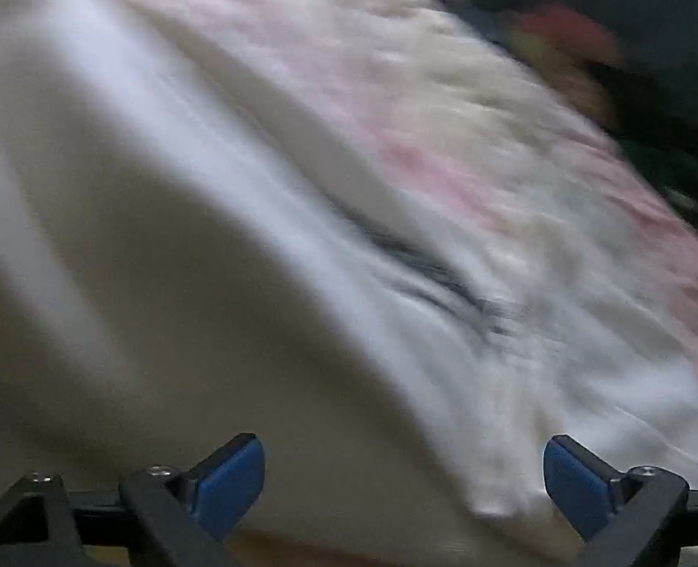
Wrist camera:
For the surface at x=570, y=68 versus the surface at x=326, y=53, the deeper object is the surface at x=570, y=68.
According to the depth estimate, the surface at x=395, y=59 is 474 mm from the camera.
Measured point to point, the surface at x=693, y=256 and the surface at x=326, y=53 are 557 mm apart.
